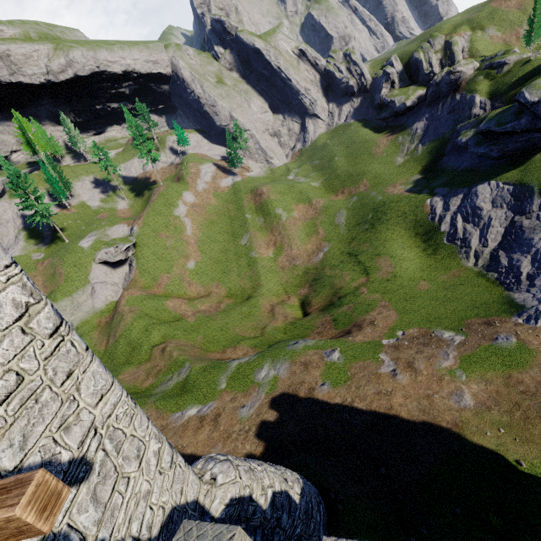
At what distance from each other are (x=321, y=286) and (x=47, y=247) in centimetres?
5316

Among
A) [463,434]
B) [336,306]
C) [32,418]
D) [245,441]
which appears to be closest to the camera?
[32,418]

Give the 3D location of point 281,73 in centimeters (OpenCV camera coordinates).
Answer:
(294, -5085, 6969)

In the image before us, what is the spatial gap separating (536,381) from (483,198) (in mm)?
26398

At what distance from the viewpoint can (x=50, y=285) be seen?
4619cm

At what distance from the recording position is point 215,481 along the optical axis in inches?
351

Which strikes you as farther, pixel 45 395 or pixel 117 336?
pixel 117 336

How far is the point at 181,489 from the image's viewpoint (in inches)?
300

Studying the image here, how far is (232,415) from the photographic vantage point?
22781 mm

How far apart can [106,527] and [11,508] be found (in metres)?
4.86

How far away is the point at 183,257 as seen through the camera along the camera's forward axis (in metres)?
51.6

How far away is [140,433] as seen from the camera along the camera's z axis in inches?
266

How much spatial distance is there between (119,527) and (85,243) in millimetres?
55912

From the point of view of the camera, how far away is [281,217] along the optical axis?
5388cm

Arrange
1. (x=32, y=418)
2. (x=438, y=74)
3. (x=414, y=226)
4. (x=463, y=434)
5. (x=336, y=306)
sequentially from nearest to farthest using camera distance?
(x=32, y=418) → (x=463, y=434) → (x=336, y=306) → (x=414, y=226) → (x=438, y=74)

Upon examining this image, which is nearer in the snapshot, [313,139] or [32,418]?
[32,418]

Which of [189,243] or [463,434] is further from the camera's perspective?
[189,243]

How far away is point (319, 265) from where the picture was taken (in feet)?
150

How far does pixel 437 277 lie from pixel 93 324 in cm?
4999

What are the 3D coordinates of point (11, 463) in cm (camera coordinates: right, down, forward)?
(-383, 286, 400)

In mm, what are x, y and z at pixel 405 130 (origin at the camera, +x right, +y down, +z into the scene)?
(28520, -29593, 57219)

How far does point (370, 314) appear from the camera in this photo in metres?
32.0

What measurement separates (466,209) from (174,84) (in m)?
77.3
